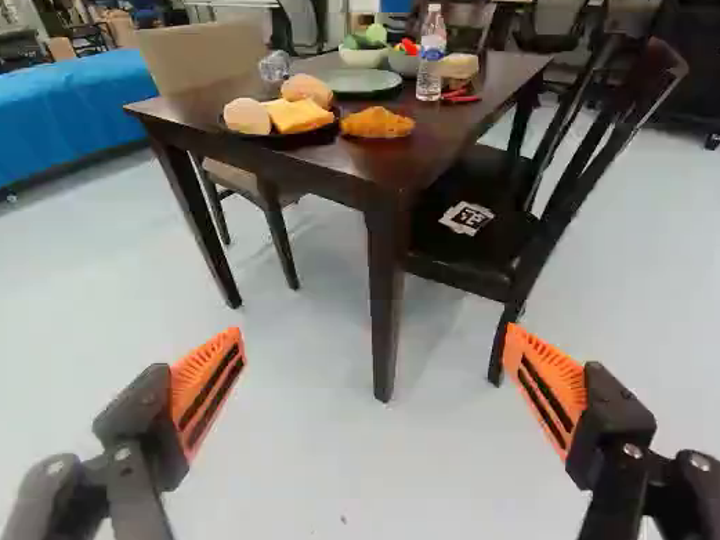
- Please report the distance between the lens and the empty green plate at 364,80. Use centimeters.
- It's 93.8 cm away.
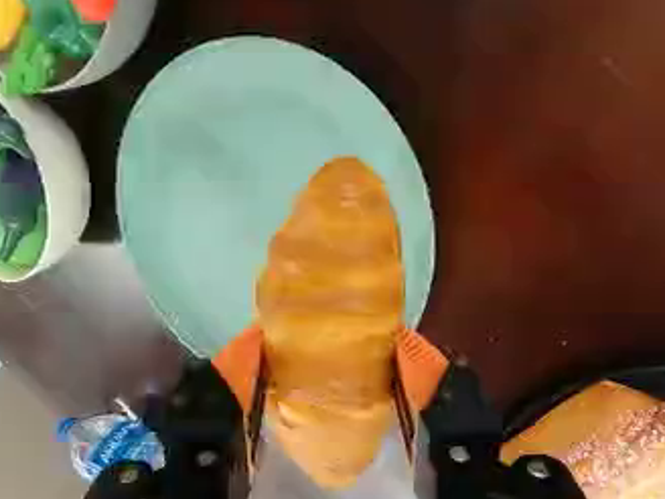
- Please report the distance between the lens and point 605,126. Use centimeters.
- It's 25.2 cm away.
